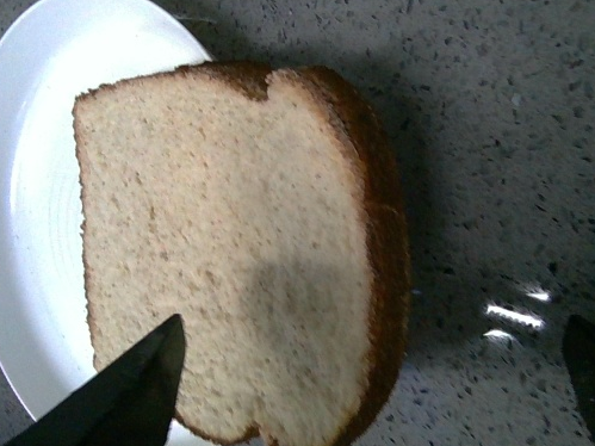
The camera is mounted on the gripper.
Is the surface at x=17, y=60 located more distant from the camera compared to the surface at x=265, y=35?
Yep.
which one is more distant the surface at x=193, y=291 or the surface at x=292, y=433
surface at x=193, y=291
In this photo, does the surface at x=43, y=186 lie less than 10 centimeters from the point the shot was taken from?
Nope.
Which is nearest the camera out of the surface at x=575, y=180 and the surface at x=219, y=364?
surface at x=575, y=180
